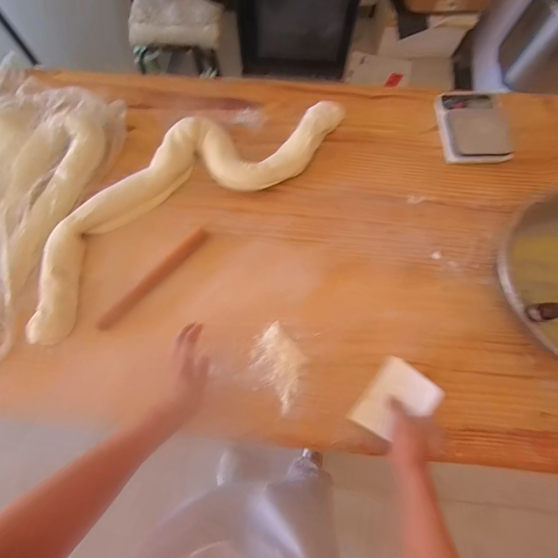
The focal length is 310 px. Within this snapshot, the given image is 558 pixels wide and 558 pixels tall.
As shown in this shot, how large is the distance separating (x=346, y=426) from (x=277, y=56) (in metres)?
1.475

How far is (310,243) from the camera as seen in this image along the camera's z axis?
62.9cm

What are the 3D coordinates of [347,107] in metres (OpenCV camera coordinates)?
(0.154, -0.386, 0.692)

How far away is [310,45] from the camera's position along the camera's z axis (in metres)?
1.242

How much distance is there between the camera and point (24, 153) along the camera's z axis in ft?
2.136

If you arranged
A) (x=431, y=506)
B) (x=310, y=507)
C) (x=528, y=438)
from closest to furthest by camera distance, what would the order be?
1. (x=431, y=506)
2. (x=528, y=438)
3. (x=310, y=507)

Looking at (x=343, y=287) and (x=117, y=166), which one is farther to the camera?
(x=117, y=166)

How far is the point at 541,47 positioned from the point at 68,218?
1624 mm

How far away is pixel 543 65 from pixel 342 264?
122.7 centimetres

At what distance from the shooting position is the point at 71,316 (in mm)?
573

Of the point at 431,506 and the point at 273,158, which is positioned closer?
the point at 431,506

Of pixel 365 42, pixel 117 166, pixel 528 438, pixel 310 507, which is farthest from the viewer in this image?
pixel 365 42

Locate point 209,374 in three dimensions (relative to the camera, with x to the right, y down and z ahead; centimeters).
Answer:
(-12.3, 16.8, 53.3)

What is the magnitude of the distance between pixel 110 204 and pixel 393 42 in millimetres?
1580

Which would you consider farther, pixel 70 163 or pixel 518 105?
pixel 518 105

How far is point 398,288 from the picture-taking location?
2.018 ft

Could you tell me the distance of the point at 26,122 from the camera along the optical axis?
0.656m

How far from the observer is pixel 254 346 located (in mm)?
555

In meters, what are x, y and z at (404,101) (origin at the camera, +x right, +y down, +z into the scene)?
(0.281, -0.398, 0.695)

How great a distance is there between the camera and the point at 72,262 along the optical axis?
1.891ft

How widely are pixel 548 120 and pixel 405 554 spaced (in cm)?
86.3

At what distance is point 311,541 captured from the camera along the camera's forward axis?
1.807 feet

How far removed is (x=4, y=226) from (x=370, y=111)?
0.816 m
